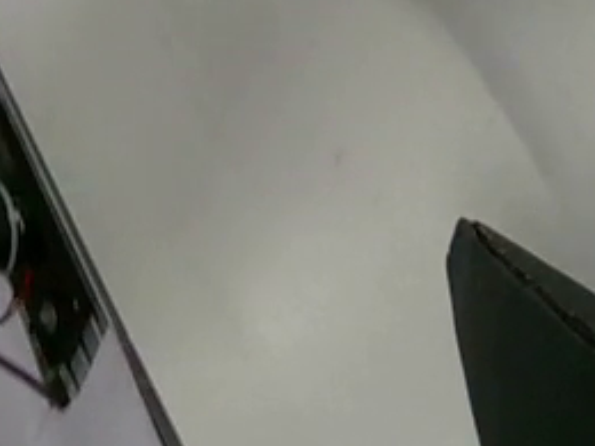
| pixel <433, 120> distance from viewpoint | 31 cm |
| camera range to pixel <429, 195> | 32 cm |
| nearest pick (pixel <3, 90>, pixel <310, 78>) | pixel <310, 78> |
